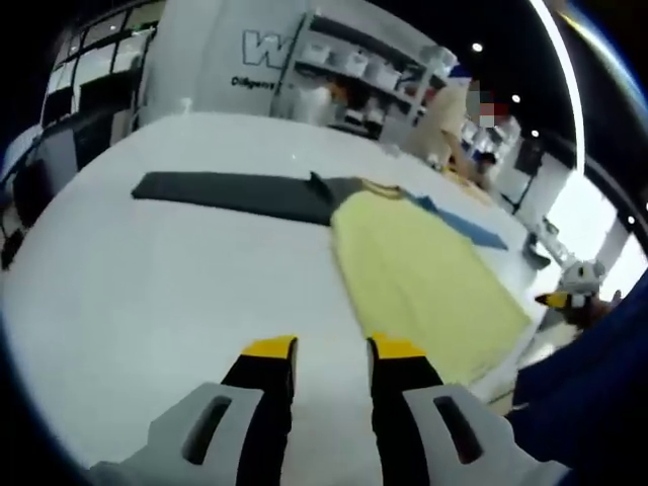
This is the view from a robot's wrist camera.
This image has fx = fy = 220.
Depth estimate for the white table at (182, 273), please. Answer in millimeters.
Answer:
162 mm
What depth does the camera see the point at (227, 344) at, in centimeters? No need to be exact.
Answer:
14 cm
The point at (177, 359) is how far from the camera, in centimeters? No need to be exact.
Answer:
11 cm
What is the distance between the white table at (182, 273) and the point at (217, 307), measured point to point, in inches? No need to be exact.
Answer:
2 in
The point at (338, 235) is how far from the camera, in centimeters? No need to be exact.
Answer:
28 cm
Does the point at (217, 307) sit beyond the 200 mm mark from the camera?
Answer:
No
